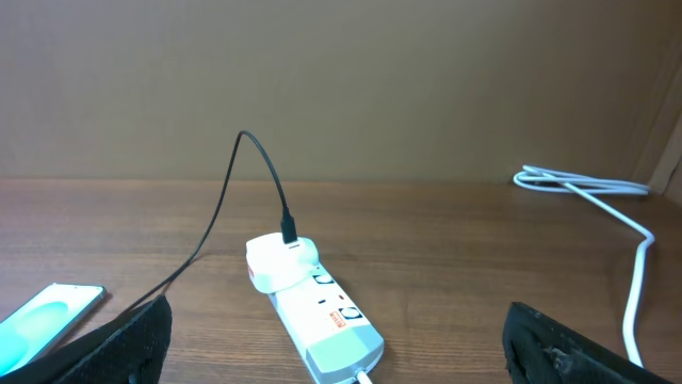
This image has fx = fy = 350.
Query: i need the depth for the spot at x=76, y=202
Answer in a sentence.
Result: It's 567 mm away.
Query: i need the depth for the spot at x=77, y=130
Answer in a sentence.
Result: It's 617 mm away.
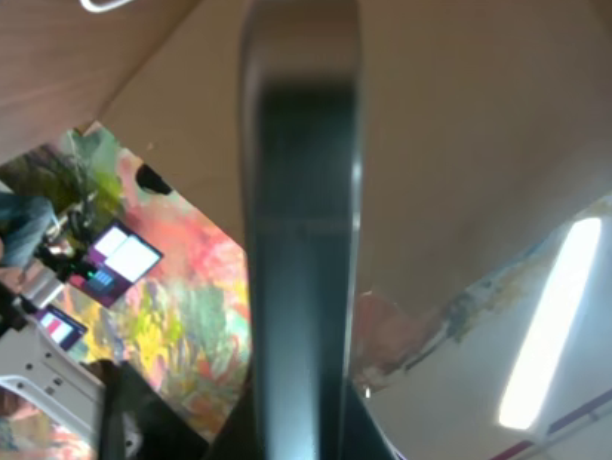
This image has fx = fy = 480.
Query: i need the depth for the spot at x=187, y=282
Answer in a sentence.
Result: It's 2797 mm away.
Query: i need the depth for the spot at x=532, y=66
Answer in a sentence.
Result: It's 839 mm away.
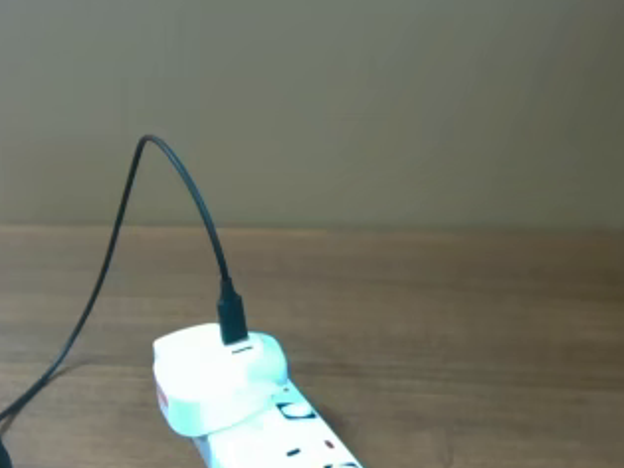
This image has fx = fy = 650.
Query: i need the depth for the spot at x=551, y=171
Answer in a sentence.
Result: It's 616 mm away.
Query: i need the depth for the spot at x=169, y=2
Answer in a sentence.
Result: It's 563 mm away.
